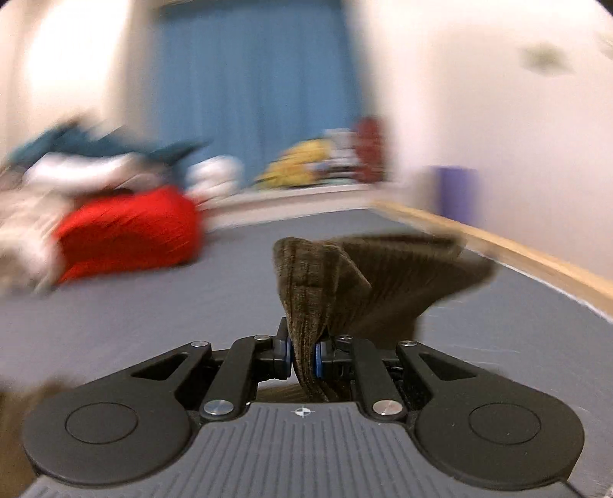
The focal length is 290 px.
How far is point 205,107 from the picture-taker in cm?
185.6

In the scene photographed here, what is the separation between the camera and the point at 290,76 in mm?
1882

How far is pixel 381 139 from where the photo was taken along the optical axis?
54.60 inches

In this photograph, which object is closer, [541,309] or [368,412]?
[368,412]

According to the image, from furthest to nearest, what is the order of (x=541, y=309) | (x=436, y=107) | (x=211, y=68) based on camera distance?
(x=211, y=68)
(x=436, y=107)
(x=541, y=309)

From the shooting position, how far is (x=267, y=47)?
1.775 metres

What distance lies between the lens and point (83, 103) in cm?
107.7

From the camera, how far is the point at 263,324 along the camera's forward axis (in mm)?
531

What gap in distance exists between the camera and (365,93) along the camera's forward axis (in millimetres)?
2001

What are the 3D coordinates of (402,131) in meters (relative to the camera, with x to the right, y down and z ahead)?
(0.549, -0.702, 1.431)

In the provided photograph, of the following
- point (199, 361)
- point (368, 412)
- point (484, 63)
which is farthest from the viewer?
point (484, 63)

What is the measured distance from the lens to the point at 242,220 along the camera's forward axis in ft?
4.803

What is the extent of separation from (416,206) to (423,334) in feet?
4.280

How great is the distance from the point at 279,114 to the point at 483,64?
1.488 meters

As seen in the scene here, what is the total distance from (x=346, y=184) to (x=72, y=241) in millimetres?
1352

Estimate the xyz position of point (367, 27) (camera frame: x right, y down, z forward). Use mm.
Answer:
(389, -1421, 1313)

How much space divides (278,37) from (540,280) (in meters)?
2.313

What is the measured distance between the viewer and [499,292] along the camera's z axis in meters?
0.503

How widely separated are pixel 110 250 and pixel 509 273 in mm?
1232

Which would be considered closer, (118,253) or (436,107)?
(118,253)

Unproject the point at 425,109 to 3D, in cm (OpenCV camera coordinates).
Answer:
(70.3, -85.7, 139.9)

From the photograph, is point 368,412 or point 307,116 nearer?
point 368,412

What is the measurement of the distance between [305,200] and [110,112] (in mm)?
1231
